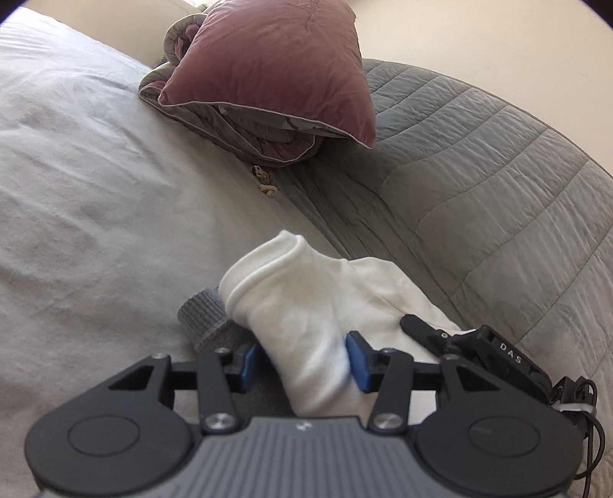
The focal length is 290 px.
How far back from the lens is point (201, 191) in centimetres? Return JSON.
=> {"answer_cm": 33.1}
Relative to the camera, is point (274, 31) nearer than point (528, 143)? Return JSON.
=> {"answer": true}
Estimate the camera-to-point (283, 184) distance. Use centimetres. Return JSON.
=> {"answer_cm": 68.5}
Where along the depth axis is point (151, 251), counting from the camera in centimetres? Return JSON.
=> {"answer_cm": 19.4}
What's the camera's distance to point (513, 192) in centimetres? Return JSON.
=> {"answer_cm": 44.9}
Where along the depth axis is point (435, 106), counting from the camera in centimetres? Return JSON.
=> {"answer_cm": 65.6}
